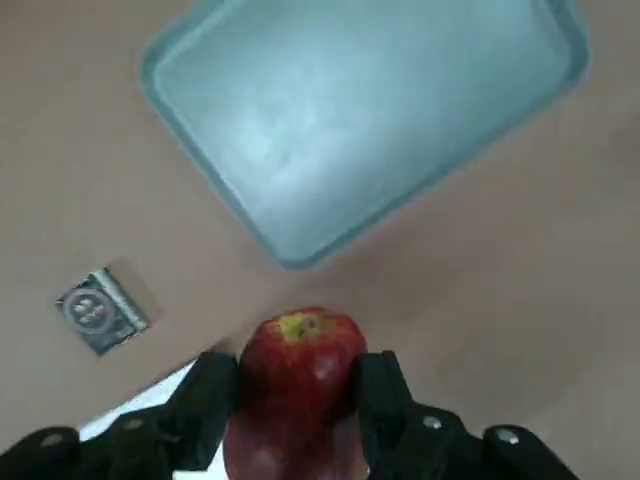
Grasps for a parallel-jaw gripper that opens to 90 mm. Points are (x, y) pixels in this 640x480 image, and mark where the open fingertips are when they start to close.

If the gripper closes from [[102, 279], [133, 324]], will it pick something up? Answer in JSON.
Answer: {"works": false, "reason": "too_narrow"}

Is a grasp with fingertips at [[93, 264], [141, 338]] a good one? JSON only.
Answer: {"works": true}

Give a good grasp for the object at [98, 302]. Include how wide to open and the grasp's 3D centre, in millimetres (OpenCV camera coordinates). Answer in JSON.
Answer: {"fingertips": [[71, 278], [123, 350]], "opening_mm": 90, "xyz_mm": [-232, 73, 395]}

